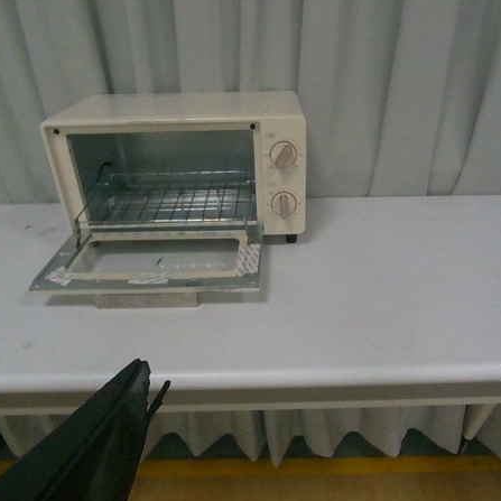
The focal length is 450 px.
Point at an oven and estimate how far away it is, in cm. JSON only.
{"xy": [175, 183], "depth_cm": 79.4}
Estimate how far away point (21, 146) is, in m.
0.775
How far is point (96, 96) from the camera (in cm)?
71.4
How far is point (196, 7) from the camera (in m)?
0.657
